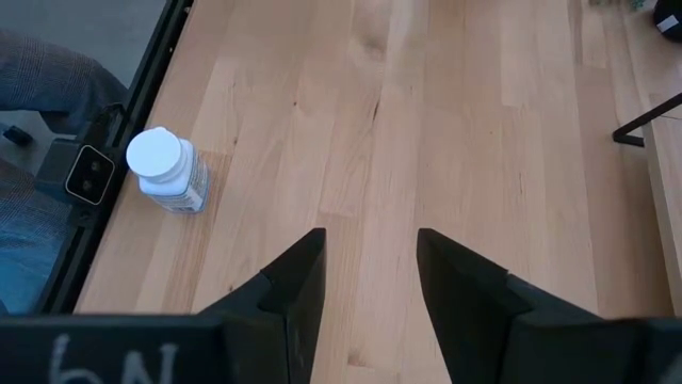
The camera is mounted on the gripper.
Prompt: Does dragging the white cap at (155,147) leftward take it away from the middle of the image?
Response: Yes.

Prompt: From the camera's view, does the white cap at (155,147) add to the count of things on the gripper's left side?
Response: Yes.

